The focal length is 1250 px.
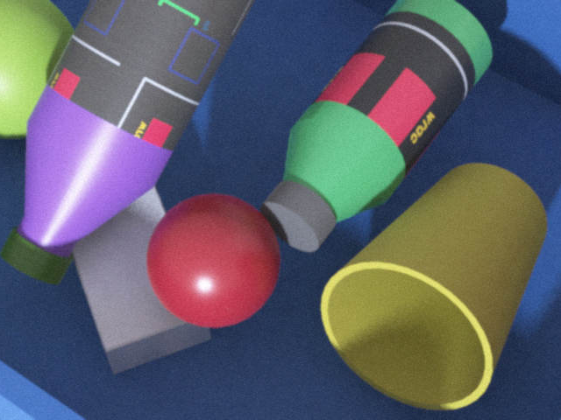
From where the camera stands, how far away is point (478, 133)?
623mm

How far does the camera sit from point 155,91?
1.717 ft

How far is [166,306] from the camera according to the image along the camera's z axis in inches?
20.56

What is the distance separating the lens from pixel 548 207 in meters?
0.600

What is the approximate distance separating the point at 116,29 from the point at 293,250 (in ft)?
0.461

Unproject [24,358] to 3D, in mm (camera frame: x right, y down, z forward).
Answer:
(-116, 68, 569)

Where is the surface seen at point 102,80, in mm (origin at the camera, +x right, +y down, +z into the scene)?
(-74, -54, 520)

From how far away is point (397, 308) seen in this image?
1.826 feet

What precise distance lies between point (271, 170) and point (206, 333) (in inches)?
3.78

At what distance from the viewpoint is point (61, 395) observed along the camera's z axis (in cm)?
55.9

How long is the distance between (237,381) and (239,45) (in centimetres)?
18.9

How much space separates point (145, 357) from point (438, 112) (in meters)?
0.169

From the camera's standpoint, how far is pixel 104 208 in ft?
1.775

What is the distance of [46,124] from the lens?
528 millimetres

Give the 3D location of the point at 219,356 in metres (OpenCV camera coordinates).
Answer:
(-0.028, 0.066, 0.566)

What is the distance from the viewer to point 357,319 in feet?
1.778

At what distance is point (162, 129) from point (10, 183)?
120 millimetres
